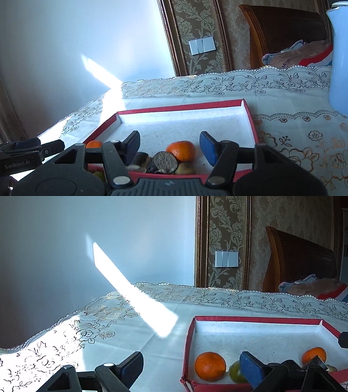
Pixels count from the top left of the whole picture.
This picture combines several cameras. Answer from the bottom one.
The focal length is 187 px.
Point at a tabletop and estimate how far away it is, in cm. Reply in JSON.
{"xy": [69, 343], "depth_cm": 31.0}
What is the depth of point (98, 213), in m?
0.68
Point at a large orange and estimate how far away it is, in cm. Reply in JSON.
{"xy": [210, 366], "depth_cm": 23.1}
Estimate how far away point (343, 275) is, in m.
2.66
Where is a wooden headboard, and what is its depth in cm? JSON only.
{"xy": [298, 261], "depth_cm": 137.3}
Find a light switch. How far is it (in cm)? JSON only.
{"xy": [226, 259], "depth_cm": 101.8}
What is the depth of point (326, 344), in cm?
32.1
